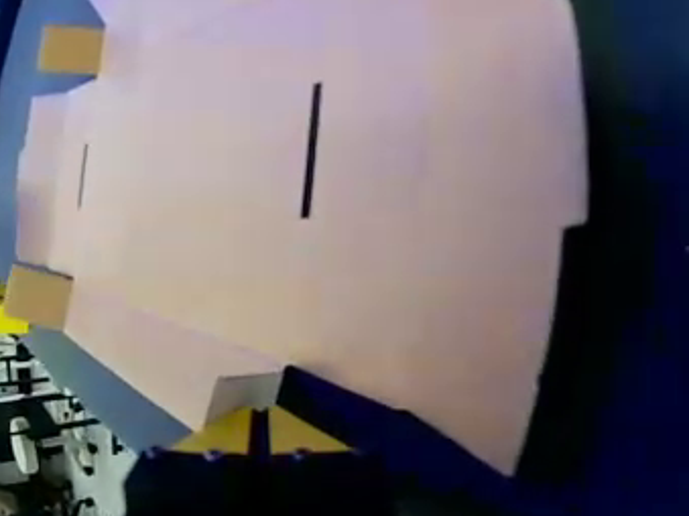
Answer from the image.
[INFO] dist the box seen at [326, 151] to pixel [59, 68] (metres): 0.219
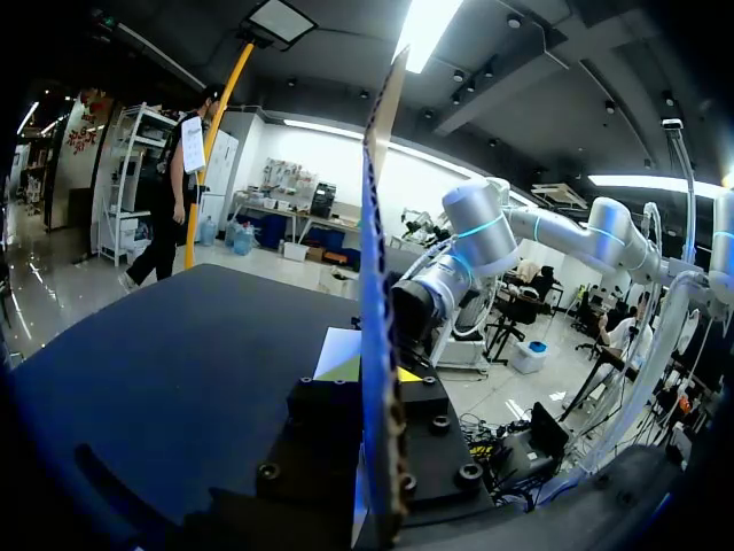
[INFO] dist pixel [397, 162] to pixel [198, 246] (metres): 4.013
